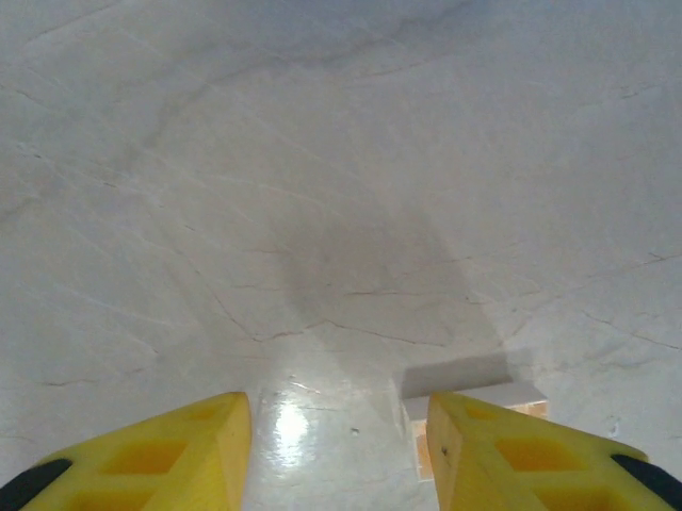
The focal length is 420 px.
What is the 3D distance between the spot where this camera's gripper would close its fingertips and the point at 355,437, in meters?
0.132

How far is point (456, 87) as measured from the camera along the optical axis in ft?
0.605

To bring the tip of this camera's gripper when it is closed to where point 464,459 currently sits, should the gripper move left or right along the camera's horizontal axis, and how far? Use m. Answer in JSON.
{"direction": "right", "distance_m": 0.021}

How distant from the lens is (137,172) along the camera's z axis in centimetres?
18.4

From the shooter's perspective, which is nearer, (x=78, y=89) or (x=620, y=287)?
(x=78, y=89)

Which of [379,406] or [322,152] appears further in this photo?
[379,406]

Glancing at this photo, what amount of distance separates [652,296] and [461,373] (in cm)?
10.2

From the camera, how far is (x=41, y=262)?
0.189 meters

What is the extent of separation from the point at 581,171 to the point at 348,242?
113mm

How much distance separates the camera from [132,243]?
0.189 metres

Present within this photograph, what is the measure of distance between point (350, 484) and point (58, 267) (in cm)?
17.8

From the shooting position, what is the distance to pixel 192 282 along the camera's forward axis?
0.636 ft

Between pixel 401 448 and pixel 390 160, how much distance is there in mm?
145

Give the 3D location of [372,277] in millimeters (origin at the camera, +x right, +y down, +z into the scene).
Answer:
(18, 10, 198)

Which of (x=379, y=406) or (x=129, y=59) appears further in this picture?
(x=379, y=406)

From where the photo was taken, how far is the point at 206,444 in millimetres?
71

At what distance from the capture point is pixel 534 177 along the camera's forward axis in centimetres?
19.3

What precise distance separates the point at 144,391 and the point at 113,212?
0.087 metres

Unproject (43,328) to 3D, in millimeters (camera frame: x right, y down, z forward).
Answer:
(-137, 34, 194)

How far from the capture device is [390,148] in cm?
18.8

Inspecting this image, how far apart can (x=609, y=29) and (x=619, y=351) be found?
0.153 meters

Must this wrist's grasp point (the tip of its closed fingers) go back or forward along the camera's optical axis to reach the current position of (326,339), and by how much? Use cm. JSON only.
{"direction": "forward", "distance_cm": 10.9}

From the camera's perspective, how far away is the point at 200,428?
74mm

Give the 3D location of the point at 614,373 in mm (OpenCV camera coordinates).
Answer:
(143, 60, 213)

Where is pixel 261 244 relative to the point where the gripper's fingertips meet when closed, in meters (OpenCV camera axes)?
(-0.034, -0.041, 0.099)
